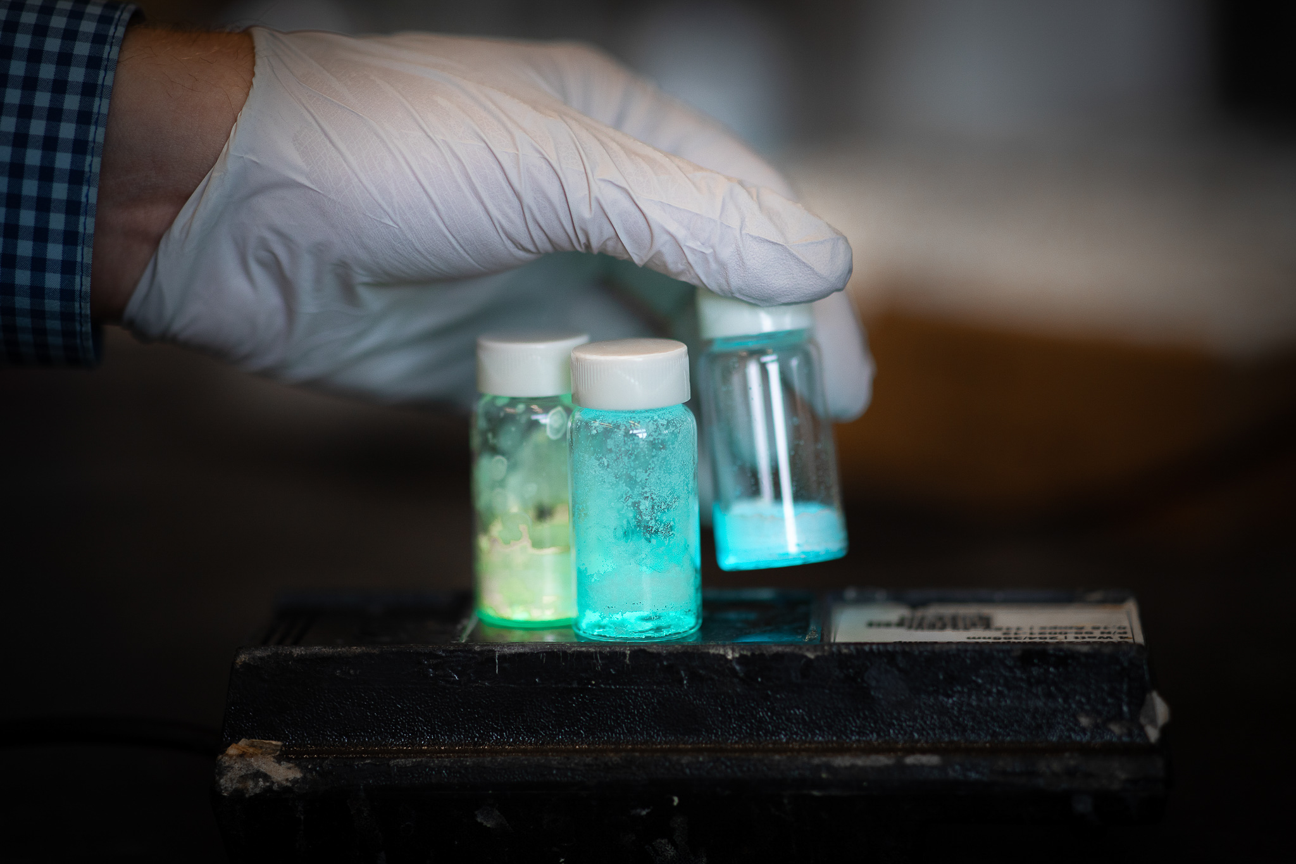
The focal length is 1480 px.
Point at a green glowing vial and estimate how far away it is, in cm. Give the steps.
Location: (524, 478)
Edge pixels: (524, 333), (524, 626)
Size in pixels = 626 - 333 = 293 px
Actual size ≈ 6.3 cm
Depth = focal length × actual size / size in pixels = 1480 × 6.3 / 293 = 31.8 cm
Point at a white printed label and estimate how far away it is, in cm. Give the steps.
Location: (985, 623)
Edge pixels: (832, 623), (1138, 623)
Size in pixels = 1138 - 832 = 306 px
Actual size ≈ 6.4 cm
Depth = focal length × actual size / size in pixels = 1480 × 6.4 / 306 = 31.0 cm
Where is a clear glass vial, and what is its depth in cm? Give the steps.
Location: (635, 492)
Edge pixels: (630, 340), (640, 637)
Size in pixels = √((640 - 630)² + (637 - 340)²) = 297 px
Actual size ≈ 6.0 cm
Depth = focal length × actual size / size in pixels = 1480 × 6.0 / 297 = 29.9 cm
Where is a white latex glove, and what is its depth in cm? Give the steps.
Location: (456, 210)
Edge pixels: (166, 236), (783, 184)
Size in pixels = √((783 - 166)² + (236 - 184)²) = 619 px
Actual size ≈ 13.8 cm
Depth = focal length × actual size / size in pixels = 1480 × 13.8 / 619 = 33.0 cm
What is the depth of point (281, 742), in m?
0.283
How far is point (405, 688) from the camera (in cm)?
28.4
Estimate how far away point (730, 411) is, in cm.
32.8
